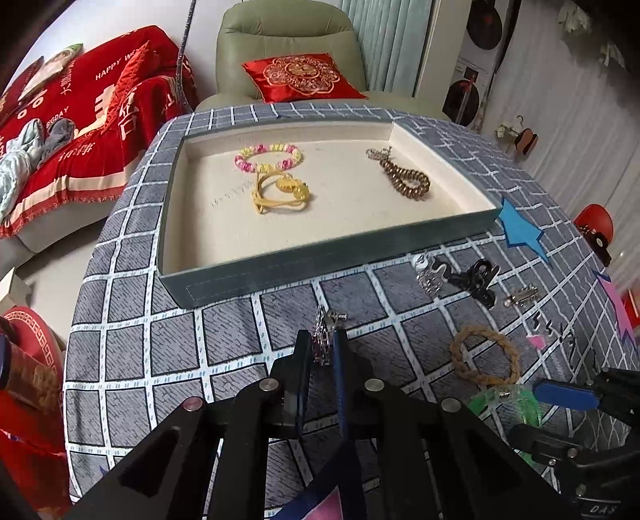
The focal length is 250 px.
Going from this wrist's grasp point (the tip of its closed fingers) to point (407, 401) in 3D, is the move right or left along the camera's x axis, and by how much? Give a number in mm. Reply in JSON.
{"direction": "right", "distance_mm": 28}

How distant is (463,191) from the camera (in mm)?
235

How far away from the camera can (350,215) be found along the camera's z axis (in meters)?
0.199

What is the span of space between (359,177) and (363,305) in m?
0.146

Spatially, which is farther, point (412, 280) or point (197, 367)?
point (412, 280)

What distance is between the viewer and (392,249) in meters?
0.171

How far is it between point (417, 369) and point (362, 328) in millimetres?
42

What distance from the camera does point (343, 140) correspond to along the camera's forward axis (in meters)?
0.299

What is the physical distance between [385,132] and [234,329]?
33.0 centimetres

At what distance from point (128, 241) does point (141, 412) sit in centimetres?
14.2

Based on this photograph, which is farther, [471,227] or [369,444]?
[471,227]

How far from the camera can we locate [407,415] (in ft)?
0.209

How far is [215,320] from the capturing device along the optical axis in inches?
5.39

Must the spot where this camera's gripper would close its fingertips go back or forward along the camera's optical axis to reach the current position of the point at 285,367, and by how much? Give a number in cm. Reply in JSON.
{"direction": "back", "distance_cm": 4.0}

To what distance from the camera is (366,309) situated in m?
0.151

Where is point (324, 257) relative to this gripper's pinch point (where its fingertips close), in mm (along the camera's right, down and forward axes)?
(1, -44, 16)

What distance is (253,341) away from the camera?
13.2 centimetres

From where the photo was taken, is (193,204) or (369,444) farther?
(193,204)

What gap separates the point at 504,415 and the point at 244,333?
0.582 ft

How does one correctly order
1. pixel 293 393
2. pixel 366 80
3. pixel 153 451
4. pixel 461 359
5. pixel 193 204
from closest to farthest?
1. pixel 153 451
2. pixel 293 393
3. pixel 461 359
4. pixel 193 204
5. pixel 366 80

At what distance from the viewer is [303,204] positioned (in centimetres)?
20.1

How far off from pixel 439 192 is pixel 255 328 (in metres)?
0.240

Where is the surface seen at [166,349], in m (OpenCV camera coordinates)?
(-0.094, 0.045, 0.122)

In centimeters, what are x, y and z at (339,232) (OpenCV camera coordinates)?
(1.2, -3.1, 18.5)

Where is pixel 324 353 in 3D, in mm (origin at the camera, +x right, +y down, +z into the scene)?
(1, 44, 131)

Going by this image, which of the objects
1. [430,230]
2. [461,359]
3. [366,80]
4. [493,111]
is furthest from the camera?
[493,111]

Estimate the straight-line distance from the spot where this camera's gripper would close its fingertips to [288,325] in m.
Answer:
0.022
